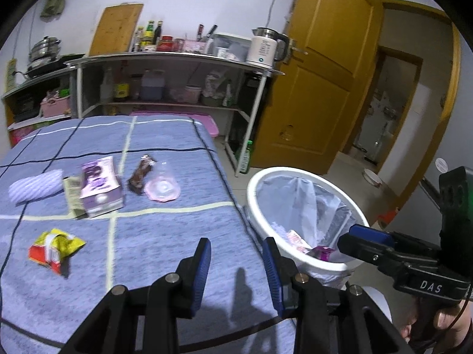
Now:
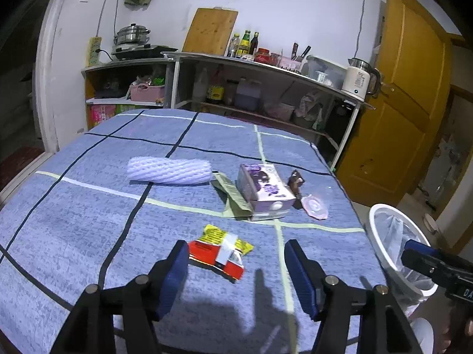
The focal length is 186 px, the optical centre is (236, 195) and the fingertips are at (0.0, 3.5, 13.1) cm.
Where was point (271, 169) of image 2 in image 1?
[108, 160]
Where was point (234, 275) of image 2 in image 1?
[59, 271]
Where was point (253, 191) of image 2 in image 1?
[81, 189]
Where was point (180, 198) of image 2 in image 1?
[43, 209]
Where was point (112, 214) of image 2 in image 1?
[4, 235]
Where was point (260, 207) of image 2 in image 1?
[87, 203]
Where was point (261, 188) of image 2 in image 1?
[87, 184]
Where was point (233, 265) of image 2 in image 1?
[53, 262]
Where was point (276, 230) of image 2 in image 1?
[110, 223]
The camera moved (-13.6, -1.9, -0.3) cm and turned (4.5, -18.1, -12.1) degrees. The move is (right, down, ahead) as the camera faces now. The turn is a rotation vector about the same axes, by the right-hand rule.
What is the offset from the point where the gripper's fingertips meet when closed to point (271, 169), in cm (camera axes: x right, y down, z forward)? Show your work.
In image 1: (108, 160)
Lens distortion: too large to triangulate
Estimated depth ≈ 24.9 cm
Right of the camera ≈ 4.9 cm
Down from the camera ≈ -3.6 cm
Offset = (right, down, depth) - fingertips = (4.9, -3.6, 24.9) - (0.0, 3.5, 13.1) = (4.9, -7.1, 11.8) cm
Would closing now pinch that exact spot? no
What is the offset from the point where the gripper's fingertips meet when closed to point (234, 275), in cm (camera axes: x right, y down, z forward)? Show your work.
In image 1: (59, 271)
Lens distortion: too large to triangulate
Estimated depth ≈ 14.1 cm
Right of the camera ≈ -0.1 cm
Down from the camera ≈ 6.6 cm
Offset = (right, down, depth) - fingertips = (-0.1, 6.6, 14.1) - (0.0, 3.5, 13.1) = (-0.1, 3.1, 1.0) cm
Would closing now pinch that exact spot? no
